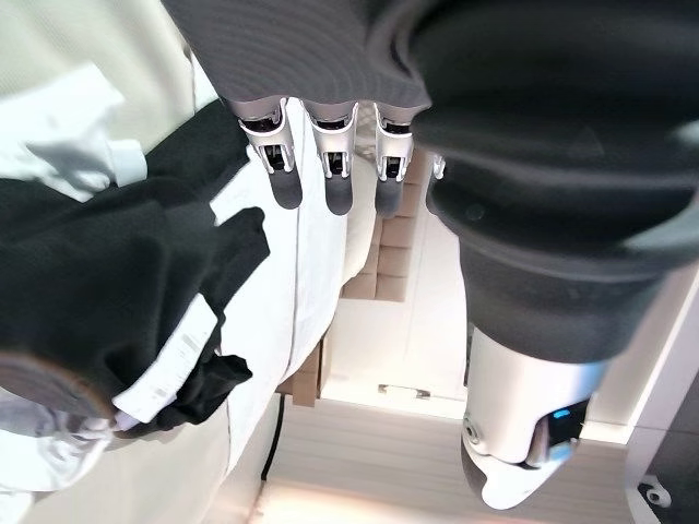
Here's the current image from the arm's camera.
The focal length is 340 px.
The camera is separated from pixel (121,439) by 36.4 cm.
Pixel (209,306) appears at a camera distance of 32.4 cm.
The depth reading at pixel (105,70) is 28.7 cm.
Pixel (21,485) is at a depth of 25.2 cm.
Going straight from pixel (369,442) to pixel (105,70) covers 245.1 cm.
